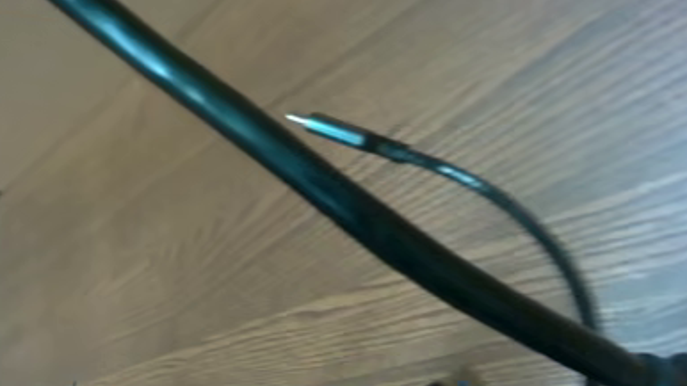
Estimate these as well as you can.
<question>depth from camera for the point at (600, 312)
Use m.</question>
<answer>0.389 m.</answer>
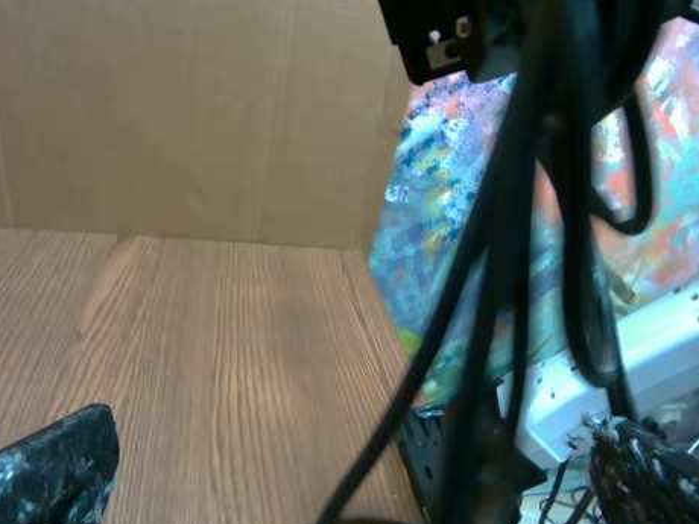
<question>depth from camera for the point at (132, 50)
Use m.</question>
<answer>0.684 m.</answer>
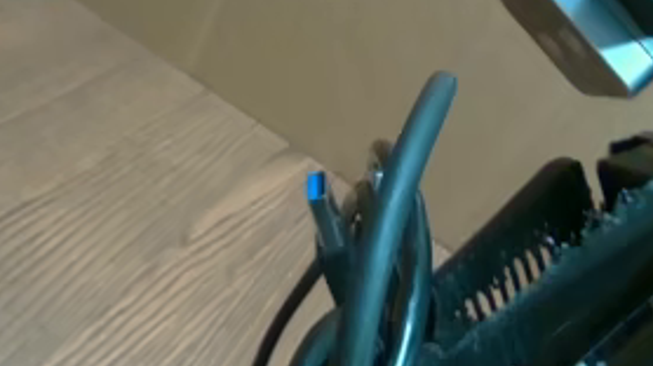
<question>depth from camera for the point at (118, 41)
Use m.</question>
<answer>0.941 m.</answer>
